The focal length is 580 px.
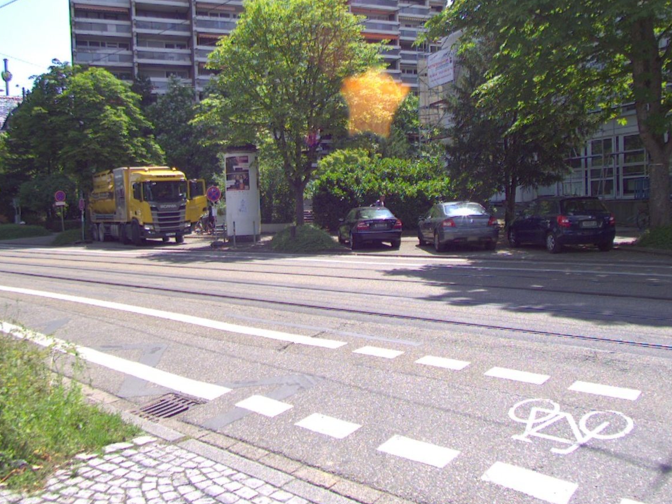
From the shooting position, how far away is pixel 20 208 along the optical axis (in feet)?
183

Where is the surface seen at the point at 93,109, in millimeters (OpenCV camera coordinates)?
(-14318, -8059, 32764)

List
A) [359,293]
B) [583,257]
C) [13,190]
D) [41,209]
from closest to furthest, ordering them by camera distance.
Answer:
1. [359,293]
2. [583,257]
3. [13,190]
4. [41,209]

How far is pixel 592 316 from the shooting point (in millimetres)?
7112

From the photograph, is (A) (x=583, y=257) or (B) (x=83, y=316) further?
(A) (x=583, y=257)

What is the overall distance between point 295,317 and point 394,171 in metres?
22.9

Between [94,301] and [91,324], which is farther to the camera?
[94,301]

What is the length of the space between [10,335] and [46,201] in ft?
159

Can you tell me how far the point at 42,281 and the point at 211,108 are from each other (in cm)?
1358

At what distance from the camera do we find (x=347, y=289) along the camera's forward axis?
32.0ft

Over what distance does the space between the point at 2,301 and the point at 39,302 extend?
31.8 inches

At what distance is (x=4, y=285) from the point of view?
39.3 ft

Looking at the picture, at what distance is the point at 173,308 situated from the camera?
336 inches

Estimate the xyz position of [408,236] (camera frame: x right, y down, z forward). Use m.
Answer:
(2.81, -0.61, 23.22)

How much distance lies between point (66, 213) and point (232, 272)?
43906mm

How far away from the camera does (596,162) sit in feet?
96.2

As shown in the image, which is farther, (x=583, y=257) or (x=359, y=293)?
(x=583, y=257)

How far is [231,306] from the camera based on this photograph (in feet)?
28.0

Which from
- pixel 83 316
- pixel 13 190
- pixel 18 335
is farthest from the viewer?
pixel 13 190

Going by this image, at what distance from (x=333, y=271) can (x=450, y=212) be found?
6209mm

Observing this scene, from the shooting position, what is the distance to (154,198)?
26.5 meters

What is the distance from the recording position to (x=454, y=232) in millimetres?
17139

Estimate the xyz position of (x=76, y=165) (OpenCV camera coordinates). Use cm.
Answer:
(-1648, -525, 3521)
